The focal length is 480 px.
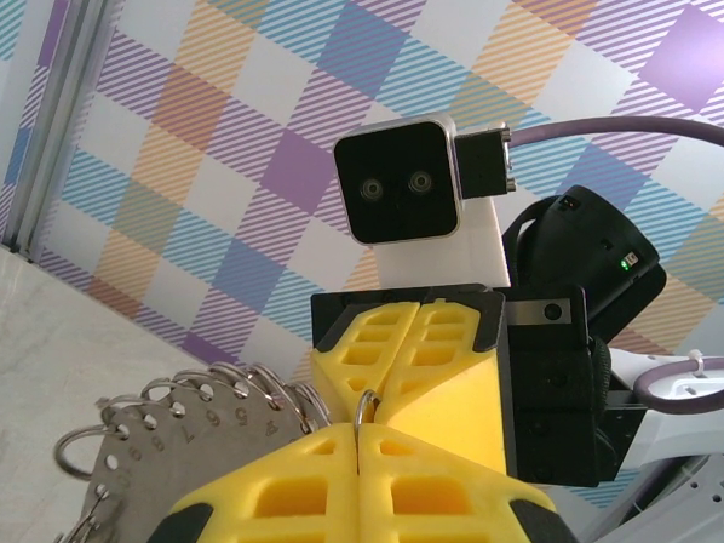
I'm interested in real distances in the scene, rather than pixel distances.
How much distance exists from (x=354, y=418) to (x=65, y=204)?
77.2 centimetres

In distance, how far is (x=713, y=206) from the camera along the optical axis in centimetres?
60.6

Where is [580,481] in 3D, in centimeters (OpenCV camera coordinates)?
(7.0, 6.8, 15.3)

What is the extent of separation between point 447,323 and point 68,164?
73.6cm

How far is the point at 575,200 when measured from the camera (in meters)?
0.237

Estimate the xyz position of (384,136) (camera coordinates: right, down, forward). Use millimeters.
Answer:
(8, -46, 162)

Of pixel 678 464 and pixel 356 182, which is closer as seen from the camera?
pixel 356 182

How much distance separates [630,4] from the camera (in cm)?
55.1

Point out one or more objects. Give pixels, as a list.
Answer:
- keyring [361,409]
- numbered metal plate [156,445]

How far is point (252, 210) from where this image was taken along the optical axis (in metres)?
0.679

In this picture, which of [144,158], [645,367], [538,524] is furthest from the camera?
[144,158]

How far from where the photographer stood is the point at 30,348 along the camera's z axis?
21.23 inches

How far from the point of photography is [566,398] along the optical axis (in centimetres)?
15.9

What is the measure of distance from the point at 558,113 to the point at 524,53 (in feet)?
0.275

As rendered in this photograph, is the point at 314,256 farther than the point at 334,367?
Yes

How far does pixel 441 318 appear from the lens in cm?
14.4

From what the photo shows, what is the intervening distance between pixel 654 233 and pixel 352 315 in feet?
2.006

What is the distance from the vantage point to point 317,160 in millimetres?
648
